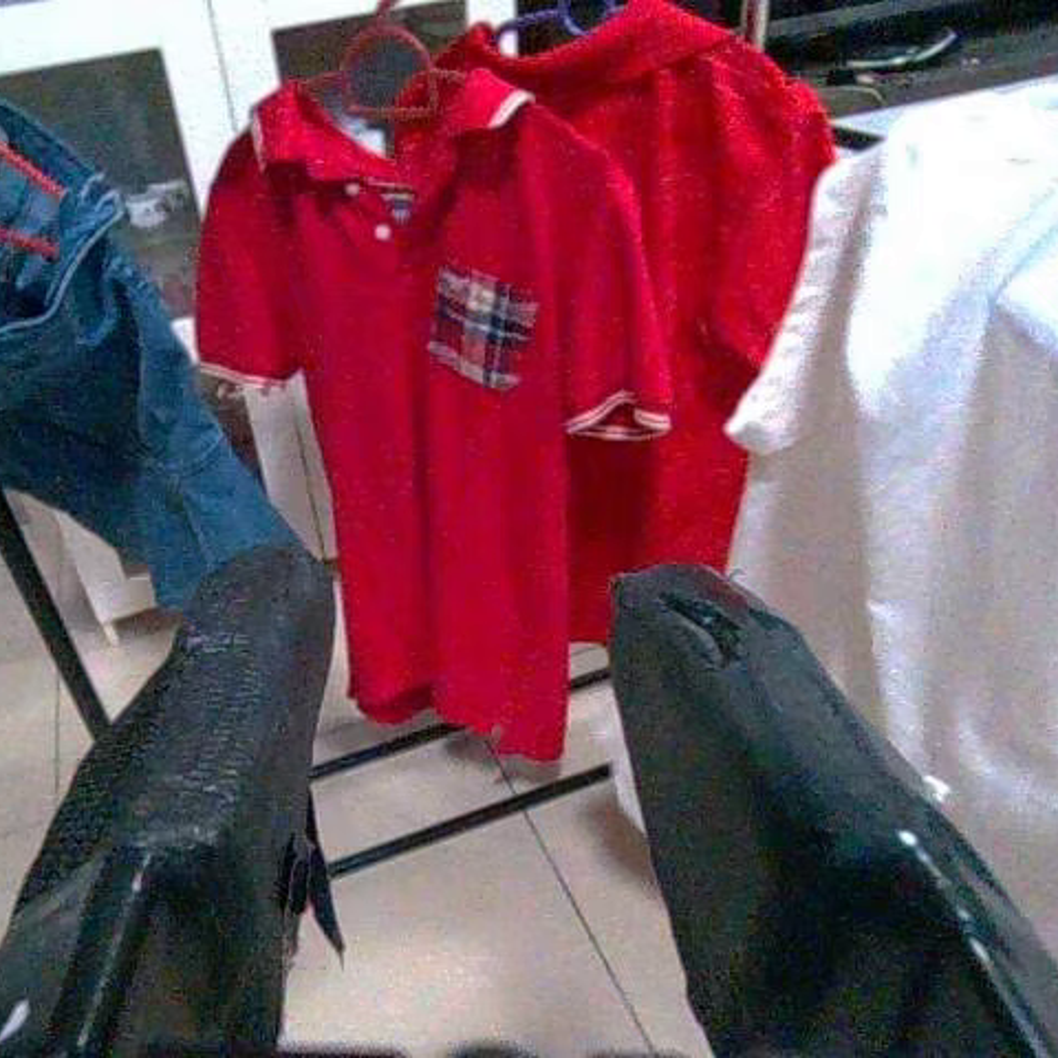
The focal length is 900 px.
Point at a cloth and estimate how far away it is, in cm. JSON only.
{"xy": [406, 276], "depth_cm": 71.6}
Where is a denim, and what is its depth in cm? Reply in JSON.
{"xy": [65, 358], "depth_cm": 56.2}
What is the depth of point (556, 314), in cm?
67.6
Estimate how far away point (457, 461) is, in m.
0.780
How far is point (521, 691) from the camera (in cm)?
88.8
